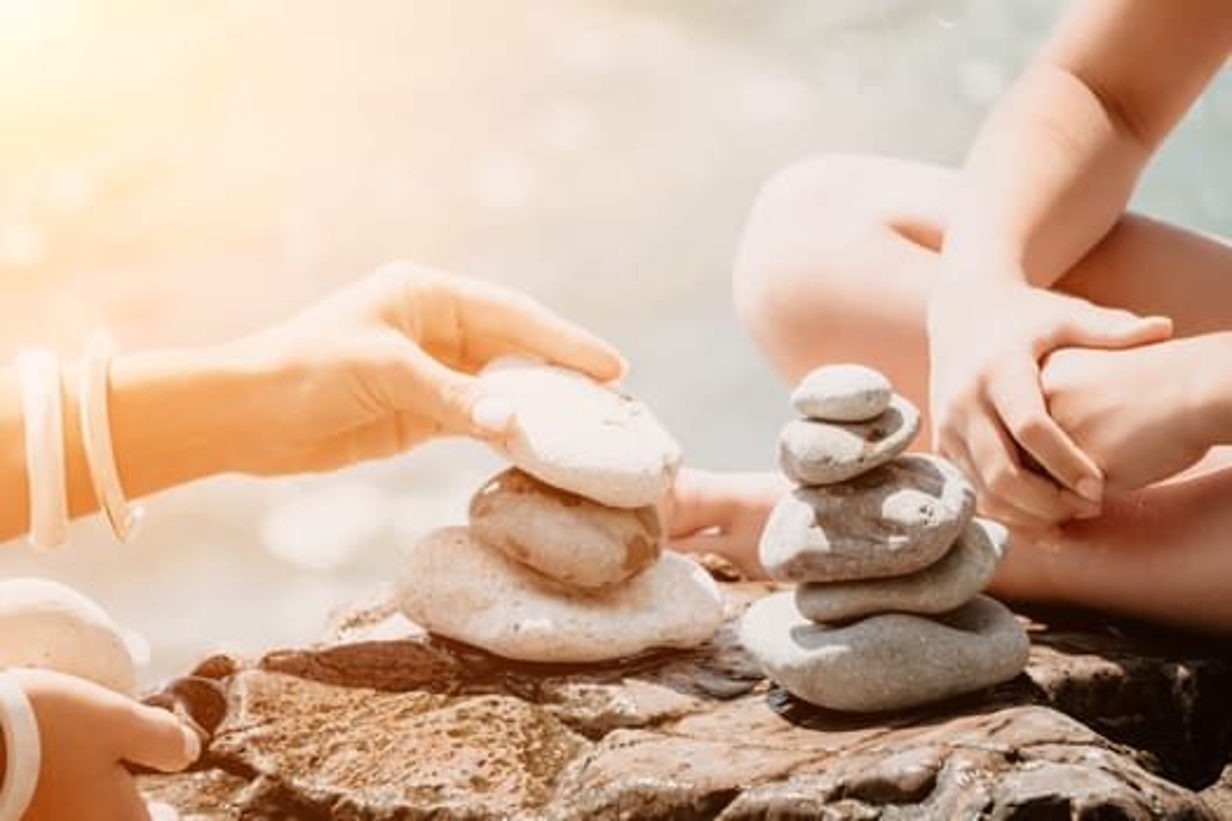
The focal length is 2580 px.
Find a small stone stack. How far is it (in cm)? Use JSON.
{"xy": [876, 559], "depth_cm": 87.5}
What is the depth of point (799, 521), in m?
0.889
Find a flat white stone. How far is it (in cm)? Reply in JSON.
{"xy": [547, 608], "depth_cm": 96.7}
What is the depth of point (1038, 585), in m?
1.002
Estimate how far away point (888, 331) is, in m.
1.069
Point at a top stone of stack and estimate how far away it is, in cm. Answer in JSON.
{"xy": [583, 435], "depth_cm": 97.1}
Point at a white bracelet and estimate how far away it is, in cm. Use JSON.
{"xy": [102, 439], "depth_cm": 97.3}
